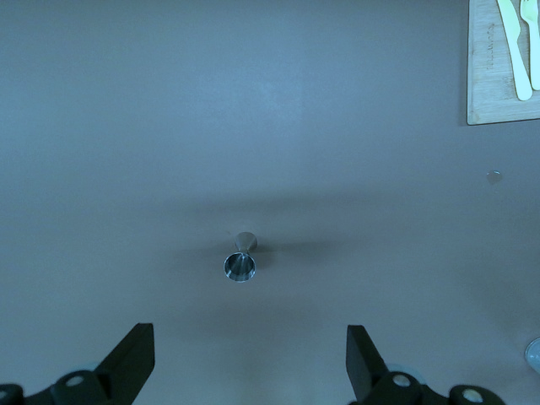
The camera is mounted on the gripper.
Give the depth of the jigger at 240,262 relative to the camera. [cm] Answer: 49.7 centimetres
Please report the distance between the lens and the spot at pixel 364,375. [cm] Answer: 12.3 centimetres
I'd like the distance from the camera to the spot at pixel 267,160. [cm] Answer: 56.5 centimetres
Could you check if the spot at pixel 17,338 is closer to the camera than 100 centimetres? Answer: yes
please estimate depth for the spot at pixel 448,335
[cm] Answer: 64.7 centimetres
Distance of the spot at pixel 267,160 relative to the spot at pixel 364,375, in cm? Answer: 46.6 centimetres
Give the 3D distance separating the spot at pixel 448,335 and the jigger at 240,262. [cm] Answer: 45.9 centimetres
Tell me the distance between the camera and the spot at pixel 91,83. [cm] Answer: 53.2 centimetres
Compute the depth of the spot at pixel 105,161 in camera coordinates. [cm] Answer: 56.2 centimetres
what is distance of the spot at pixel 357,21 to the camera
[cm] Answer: 51.5 centimetres
